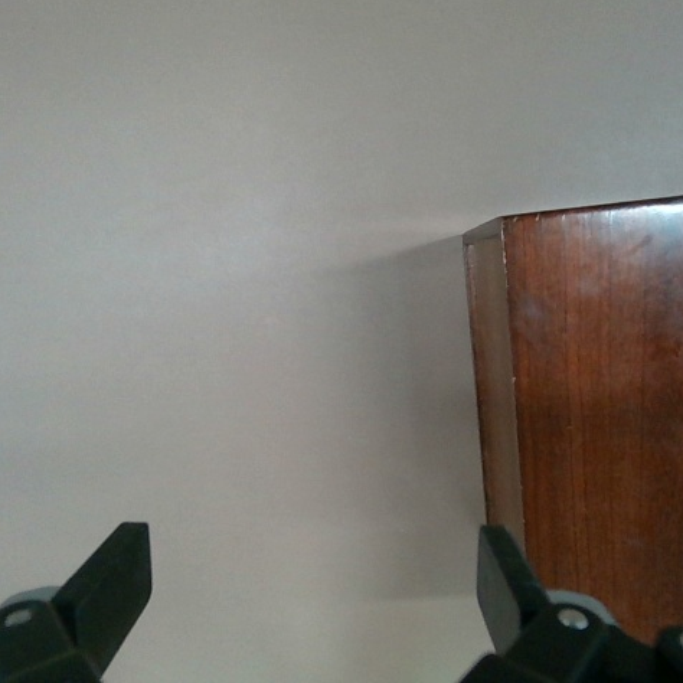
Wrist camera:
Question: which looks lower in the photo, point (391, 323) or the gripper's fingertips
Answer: In the photo, the gripper's fingertips appear lower than point (391, 323).

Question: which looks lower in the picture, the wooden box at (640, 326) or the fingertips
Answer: In the picture, the fingertips appear lower than the wooden box at (640, 326).

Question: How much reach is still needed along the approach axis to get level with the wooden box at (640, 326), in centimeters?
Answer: That'd be 22.2 centimeters.

